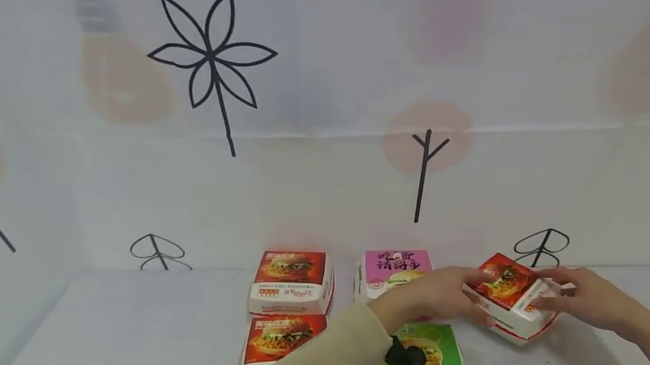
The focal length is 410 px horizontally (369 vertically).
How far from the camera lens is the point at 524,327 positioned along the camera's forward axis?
20.42 inches

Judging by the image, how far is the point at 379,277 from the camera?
0.59 metres

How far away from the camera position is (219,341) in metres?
0.61

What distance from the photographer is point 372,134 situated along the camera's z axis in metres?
0.54

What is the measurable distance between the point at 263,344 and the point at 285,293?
90 mm

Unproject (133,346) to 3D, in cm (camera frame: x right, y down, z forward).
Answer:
(-27.7, 26.4, 59.6)

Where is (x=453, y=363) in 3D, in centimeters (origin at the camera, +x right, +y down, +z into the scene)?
(15.1, 23.6, 46.5)

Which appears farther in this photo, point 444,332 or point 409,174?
point 409,174

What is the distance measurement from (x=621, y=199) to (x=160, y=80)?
0.64m

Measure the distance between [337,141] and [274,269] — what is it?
0.24m

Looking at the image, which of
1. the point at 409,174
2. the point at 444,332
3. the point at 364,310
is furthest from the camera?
the point at 409,174

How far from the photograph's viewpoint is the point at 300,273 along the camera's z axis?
0.60 metres

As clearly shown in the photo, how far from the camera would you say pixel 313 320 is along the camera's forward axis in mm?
526

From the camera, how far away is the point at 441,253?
0.66 metres

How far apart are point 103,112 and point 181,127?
0.09 meters

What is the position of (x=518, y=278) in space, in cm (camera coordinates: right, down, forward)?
(27.8, 15.2, 57.1)

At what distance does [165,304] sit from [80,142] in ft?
0.98

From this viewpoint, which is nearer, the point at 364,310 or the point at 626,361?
the point at 364,310

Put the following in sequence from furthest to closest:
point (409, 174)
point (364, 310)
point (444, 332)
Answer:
point (409, 174) > point (444, 332) > point (364, 310)

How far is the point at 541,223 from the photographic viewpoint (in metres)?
0.62

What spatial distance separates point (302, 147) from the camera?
0.55 meters

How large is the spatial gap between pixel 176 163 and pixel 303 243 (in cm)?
23.0

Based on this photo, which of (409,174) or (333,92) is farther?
(409,174)
